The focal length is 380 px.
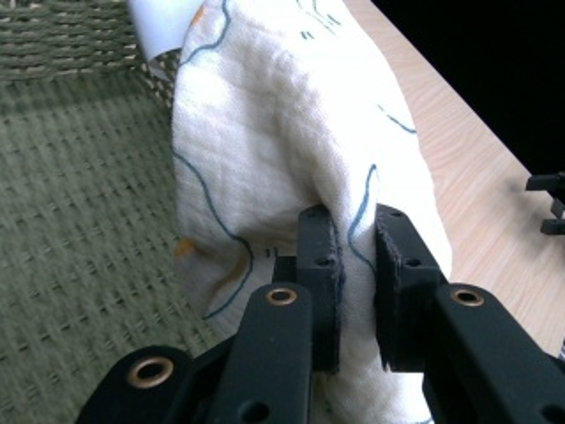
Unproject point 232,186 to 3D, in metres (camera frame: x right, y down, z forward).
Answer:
(-0.015, -0.008, 0.118)

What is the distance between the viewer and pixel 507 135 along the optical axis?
67.8cm

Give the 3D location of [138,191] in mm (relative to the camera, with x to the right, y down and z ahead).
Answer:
(-108, -15, 299)

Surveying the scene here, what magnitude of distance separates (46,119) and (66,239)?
0.101m

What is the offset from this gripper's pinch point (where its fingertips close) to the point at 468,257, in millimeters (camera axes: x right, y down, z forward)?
(196, 45, 313)

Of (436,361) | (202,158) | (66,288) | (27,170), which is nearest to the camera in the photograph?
(436,361)

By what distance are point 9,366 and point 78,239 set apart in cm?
8.1

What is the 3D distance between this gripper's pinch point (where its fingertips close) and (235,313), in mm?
56

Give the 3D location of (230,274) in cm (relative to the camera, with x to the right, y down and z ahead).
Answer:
(-1.8, 2.2, 13.9)

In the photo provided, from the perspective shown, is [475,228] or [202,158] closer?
[202,158]

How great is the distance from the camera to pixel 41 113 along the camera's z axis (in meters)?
0.301

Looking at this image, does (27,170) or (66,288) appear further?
(27,170)

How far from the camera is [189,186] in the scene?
12.1 centimetres

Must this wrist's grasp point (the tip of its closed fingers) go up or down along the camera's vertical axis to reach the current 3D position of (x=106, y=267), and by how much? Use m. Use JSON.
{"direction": "down", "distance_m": 0.029}

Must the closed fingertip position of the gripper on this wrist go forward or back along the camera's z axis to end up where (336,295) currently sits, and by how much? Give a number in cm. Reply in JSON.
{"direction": "back", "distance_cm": 3.4}

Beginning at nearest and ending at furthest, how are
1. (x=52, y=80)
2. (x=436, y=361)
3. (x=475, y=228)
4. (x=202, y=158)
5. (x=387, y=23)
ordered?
(x=436, y=361) < (x=202, y=158) < (x=52, y=80) < (x=475, y=228) < (x=387, y=23)

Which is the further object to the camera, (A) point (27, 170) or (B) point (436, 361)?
(A) point (27, 170)

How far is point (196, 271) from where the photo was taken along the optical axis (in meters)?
0.148

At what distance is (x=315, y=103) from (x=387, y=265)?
43 millimetres

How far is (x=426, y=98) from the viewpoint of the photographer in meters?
0.577

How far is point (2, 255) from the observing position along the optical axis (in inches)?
9.60

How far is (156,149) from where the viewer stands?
32.4cm

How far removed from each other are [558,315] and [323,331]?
0.498 m

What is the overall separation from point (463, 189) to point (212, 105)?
1.506 ft

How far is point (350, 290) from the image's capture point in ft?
0.296

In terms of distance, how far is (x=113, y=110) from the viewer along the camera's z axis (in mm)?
328

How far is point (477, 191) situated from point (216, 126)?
484 mm
